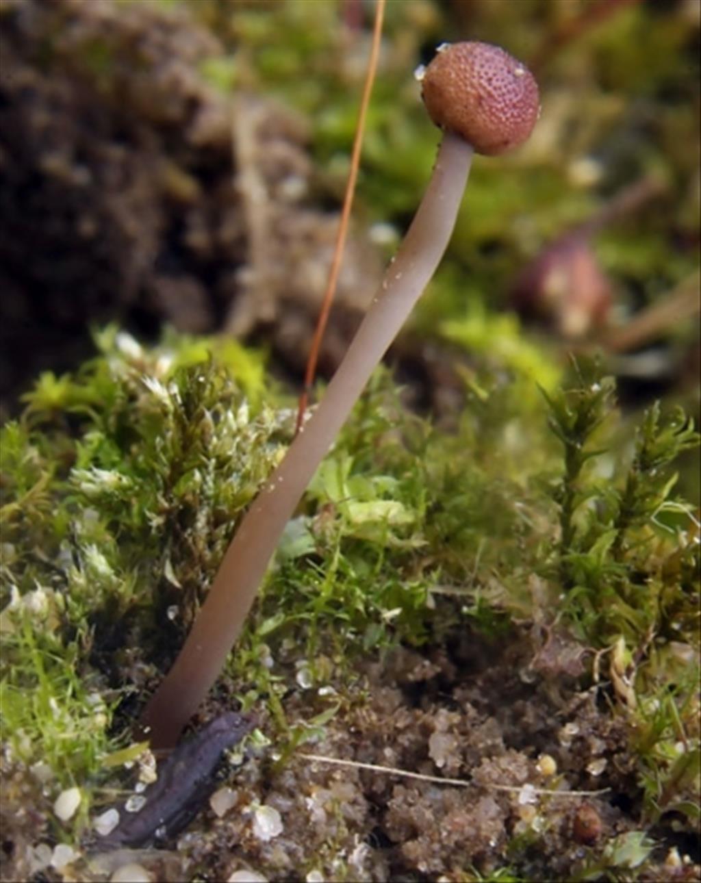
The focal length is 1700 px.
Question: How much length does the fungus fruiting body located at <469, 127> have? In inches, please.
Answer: 0.5

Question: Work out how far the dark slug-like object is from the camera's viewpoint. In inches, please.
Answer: 1.2

